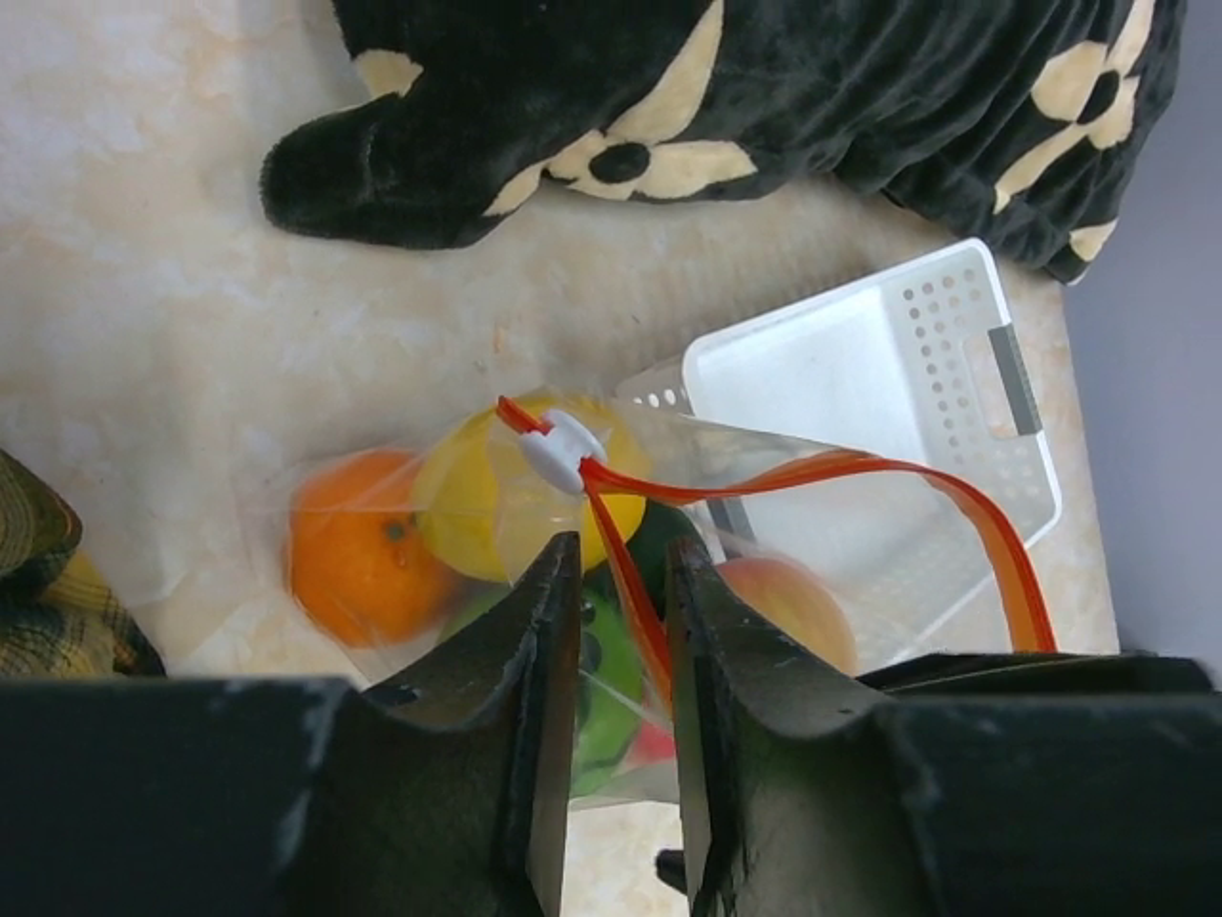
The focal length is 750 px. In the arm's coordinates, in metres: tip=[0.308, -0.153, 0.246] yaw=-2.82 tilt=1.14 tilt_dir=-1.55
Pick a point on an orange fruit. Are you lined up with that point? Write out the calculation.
Orange fruit: at (367, 577)
Spot straight below the gripper: (415, 575)
Gap right in the picture ≈ -0.015 m
Gap up in the picture ≈ 0.000 m
Picture right, in the arm's axes = (cos(yaw), sin(yaw)) = (cos(-2.82), sin(-2.82)) = (-0.949, -0.316)
Picture up, in the arm's axes = (-sin(yaw), cos(yaw)) = (0.316, -0.949)
Move = gap right × picture right + gap up × picture up = -0.015 × (-0.949, -0.316) + 0.000 × (0.316, -0.949) = (0.014, 0.005) m
New position = tip + move = (0.308, -0.153) + (0.014, 0.005) = (0.322, -0.148) m
Length of the move = √(0.014² + 0.005²) = 0.015 m
Lined up (within 0.02 m)? 0.015 < 0.02, so yes
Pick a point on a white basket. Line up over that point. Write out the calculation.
White basket: at (860, 367)
Spot straight below the gripper: (415, 575)
Gap right in the picture ≈ 0.346 m
Gap up in the picture ≈ 0.158 m
Picture right, in the arm's axes = (cos(yaw), sin(yaw)) = (cos(-2.82), sin(-2.82)) = (-0.949, -0.316)
Picture up, in the arm's axes = (-sin(yaw), cos(yaw)) = (0.316, -0.949)
Move = gap right × picture right + gap up × picture up = 0.346 × (-0.949, -0.316) + 0.158 × (0.316, -0.949) = (-0.278, -0.259) m
New position = tip + move = (0.308, -0.153) + (-0.278, -0.259) = (0.030, -0.412) m
Length of the move = √((-0.278)² + (-0.259)²) = 0.380 m
Lined up before moving (within 0.02 m)? 0.380 ≥ 0.02, so no
